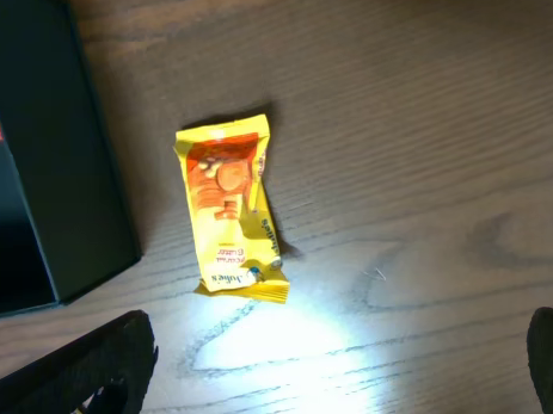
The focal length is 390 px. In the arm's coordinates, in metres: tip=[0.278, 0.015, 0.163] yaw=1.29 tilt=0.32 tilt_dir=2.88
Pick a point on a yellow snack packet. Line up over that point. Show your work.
Yellow snack packet: at (220, 149)
Where the gripper would land: (337, 219)
Gap right in the image ~ -0.074 m
Gap up in the image ~ 0.047 m
Image right, in the arm's axes = (cos(yaw), sin(yaw)) = (cos(1.29), sin(1.29)) = (0.277, 0.961)
Image up, in the arm's axes = (-sin(yaw), cos(yaw)) = (-0.961, 0.277)
Move = gap right * image right + gap up * image up = -0.074 * (0.277, 0.961) + 0.047 * (-0.961, 0.277) = (-0.066, -0.058) m
Goal = tip + move = (0.278, 0.015) + (-0.066, -0.058) = (0.212, -0.043) m
Distance to move = sqrt((-0.066)**2 + (-0.058)**2) = 0.088 m
Already lined up (within 0.02 m)? 0.088 >= 0.02, so no
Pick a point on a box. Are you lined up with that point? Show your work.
Box: at (44, 228)
Where the gripper would land: (337, 219)
Gap right in the image ~ -0.149 m
Gap up in the image ~ 0.006 m (measured in the arm's xy plane; from this camera angle, the point appears below the landing spot)
Image right, in the arm's axes = (cos(yaw), sin(yaw)) = (cos(1.29), sin(1.29)) = (0.277, 0.961)
Image up, in the arm's axes = (-sin(yaw), cos(yaw)) = (-0.961, 0.277)
Move = gap right * image right + gap up * image up = -0.149 * (0.277, 0.961) + 0.006 * (-0.961, 0.277) = (-0.047, -0.142) m
Goal = tip + move = (0.278, 0.015) + (-0.047, -0.142) = (0.231, -0.127) m
Distance to move = sqrt((-0.047)**2 + (-0.142)**2) = 0.150 m
Lined up (within 0.02 m)? 0.150 >= 0.02, so no
